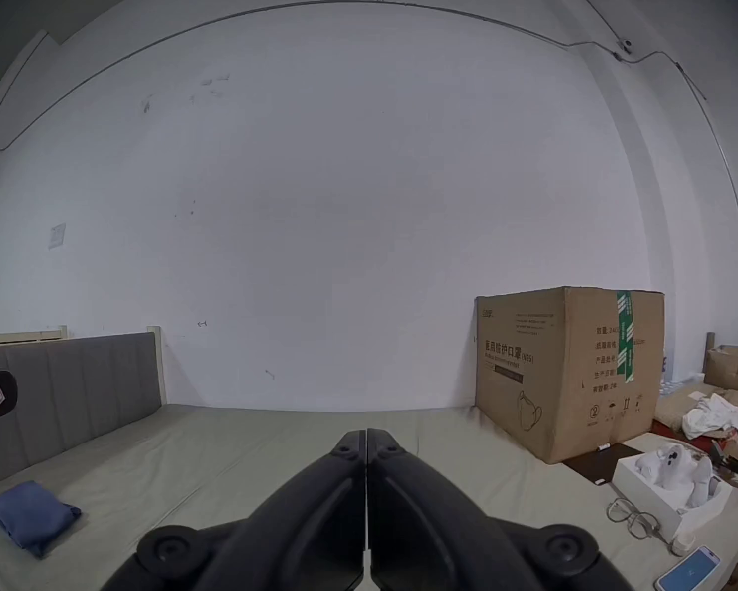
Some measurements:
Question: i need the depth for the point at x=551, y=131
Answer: 1.298 meters.

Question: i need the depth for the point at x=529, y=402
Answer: 0.747 meters.

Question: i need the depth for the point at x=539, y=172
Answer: 1.273 meters.

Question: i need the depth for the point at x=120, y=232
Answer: 1.167 meters.

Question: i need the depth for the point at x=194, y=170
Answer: 1.205 meters.

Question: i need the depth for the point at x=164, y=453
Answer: 0.621 meters.

